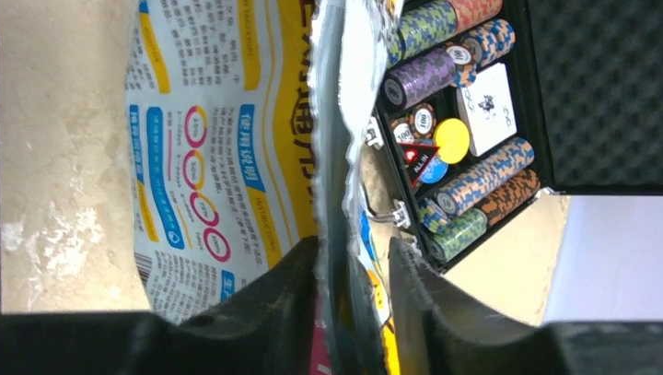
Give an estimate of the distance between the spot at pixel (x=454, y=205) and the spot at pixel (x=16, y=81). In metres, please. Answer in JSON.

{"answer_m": 0.395}

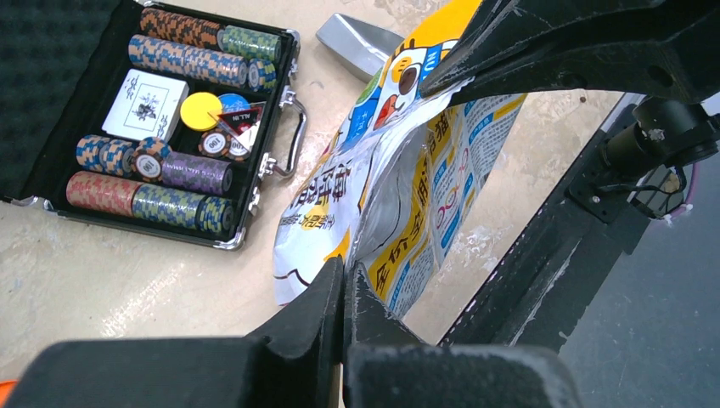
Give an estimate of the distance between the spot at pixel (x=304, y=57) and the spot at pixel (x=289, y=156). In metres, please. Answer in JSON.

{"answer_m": 0.159}

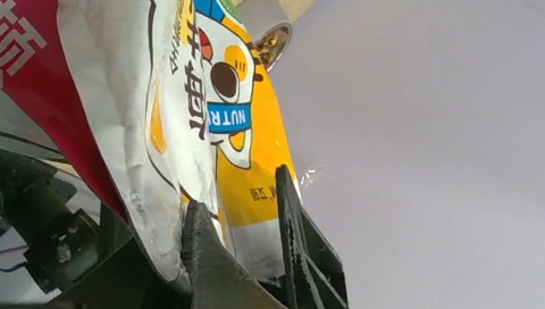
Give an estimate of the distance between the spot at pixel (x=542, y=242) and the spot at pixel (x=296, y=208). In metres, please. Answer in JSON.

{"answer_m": 0.723}

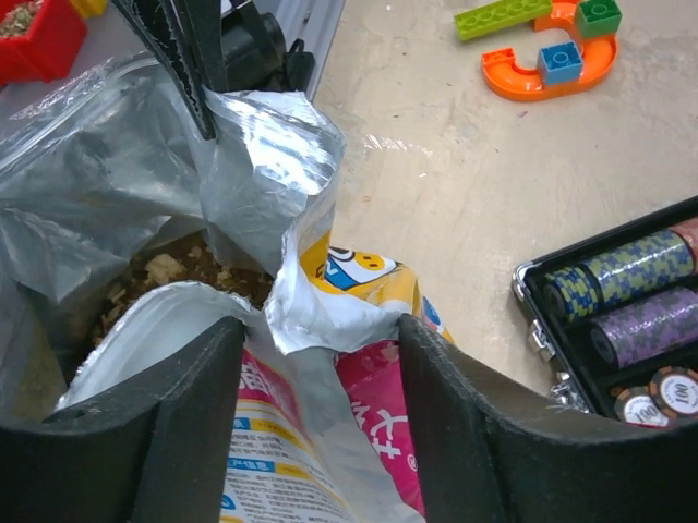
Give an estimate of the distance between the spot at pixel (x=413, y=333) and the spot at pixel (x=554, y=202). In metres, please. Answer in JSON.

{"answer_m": 0.359}

